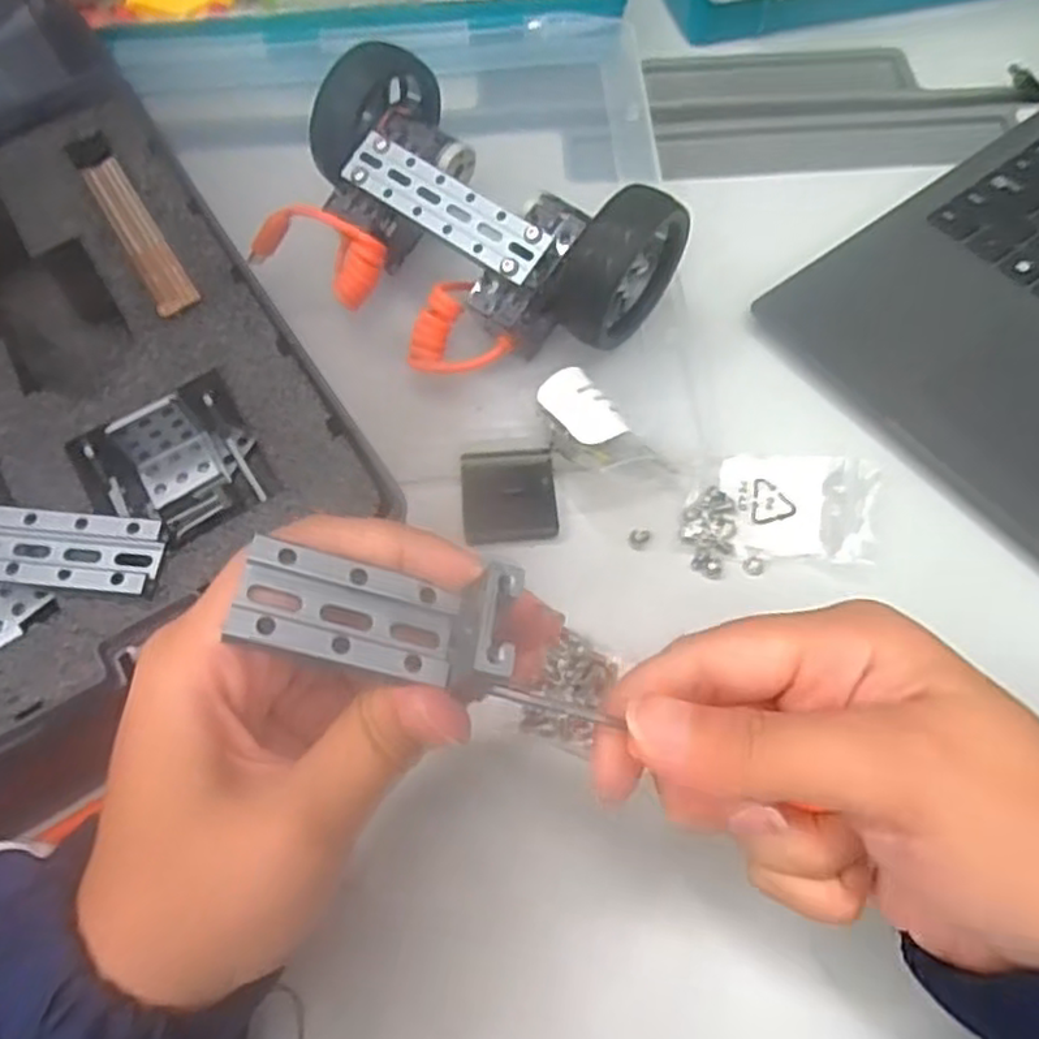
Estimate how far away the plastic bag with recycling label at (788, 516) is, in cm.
33.3
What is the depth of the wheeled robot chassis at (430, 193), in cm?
36.4
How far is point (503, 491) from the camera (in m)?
0.34
